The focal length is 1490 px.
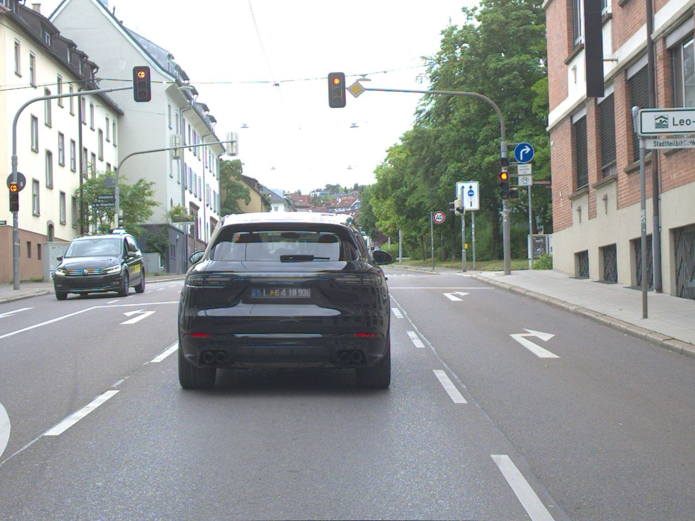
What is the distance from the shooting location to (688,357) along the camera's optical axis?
17.7 metres

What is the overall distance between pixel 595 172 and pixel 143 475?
32049 millimetres

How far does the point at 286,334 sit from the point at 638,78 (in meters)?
21.5

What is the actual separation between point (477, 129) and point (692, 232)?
39832 millimetres

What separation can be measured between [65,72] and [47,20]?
3.21 m

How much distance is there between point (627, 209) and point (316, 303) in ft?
73.5

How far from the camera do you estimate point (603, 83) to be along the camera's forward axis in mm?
33216

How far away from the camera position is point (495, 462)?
380 inches

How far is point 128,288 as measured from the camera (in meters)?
37.9

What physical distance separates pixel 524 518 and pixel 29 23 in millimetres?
58798

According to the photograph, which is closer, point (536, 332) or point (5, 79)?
point (536, 332)

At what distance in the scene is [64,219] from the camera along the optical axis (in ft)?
230

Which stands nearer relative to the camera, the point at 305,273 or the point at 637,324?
the point at 305,273

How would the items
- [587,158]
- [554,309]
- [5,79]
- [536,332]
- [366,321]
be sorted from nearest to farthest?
[366,321]
[536,332]
[554,309]
[587,158]
[5,79]

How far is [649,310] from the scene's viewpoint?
24809 millimetres

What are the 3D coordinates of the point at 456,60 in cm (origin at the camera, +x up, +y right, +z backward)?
(941, 516, -7034)

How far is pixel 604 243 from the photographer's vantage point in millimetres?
37255

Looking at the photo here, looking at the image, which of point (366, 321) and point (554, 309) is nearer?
point (366, 321)

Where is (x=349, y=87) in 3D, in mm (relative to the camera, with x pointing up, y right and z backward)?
(5026, 52, -43526)

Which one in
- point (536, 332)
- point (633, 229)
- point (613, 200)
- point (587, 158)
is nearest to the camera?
point (536, 332)

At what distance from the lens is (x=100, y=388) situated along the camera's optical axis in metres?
14.4

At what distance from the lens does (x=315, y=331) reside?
12947 mm

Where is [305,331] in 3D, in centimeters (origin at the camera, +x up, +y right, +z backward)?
(-61, -37, -1289)
